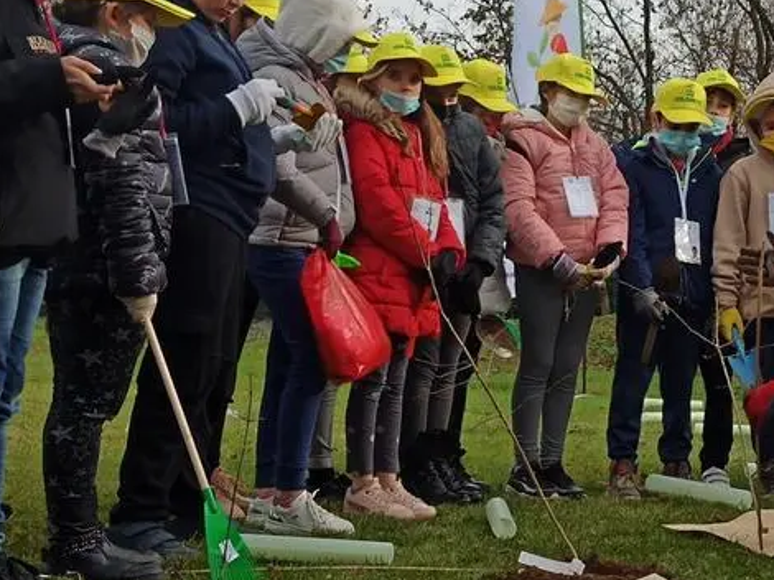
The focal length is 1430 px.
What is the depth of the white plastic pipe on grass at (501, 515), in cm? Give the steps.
Endpoints: (493, 497), (508, 539)
Physical size ≈ 16.3 cm
Apparent size = sqrt((508 - 493)^2 + (539 - 497)^2) = 45 px
Depth = focal length * physical size / apparent size = 1430 * 16.3 / 45 = 518.0 cm
